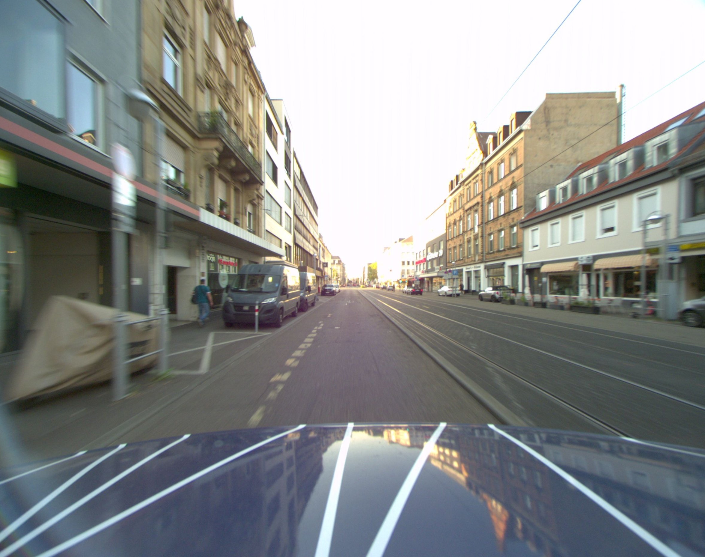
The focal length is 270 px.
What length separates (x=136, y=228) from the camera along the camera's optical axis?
8056 mm

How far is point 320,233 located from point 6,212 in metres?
55.3

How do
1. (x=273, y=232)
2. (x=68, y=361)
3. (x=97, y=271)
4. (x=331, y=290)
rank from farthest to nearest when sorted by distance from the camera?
(x=331, y=290) > (x=273, y=232) > (x=97, y=271) > (x=68, y=361)

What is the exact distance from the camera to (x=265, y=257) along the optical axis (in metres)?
19.5

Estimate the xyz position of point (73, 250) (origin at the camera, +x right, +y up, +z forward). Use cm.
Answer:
(-850, 83, 798)

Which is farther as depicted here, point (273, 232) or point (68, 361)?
point (273, 232)

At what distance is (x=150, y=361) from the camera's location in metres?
4.48

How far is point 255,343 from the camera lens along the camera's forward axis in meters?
7.89

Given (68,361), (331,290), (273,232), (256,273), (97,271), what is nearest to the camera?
(68,361)

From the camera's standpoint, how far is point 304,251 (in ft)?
126

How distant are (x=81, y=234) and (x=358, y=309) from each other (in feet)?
45.7

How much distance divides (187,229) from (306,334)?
687cm

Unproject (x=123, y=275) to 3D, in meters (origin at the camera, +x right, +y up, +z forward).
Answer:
(-6.75, 0.10, 7.69)

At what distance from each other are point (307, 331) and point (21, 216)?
7.30m

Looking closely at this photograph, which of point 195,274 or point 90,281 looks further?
point 195,274

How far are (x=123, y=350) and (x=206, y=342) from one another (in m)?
4.24

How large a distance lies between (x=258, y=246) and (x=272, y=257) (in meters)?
5.49

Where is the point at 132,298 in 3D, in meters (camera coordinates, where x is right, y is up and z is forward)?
(-6.64, -0.58, 7.88)

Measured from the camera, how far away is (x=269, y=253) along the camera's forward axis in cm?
1718

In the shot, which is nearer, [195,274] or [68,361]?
[68,361]

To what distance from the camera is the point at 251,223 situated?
62.1 ft

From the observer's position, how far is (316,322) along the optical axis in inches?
484

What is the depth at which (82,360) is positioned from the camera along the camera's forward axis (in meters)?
3.40
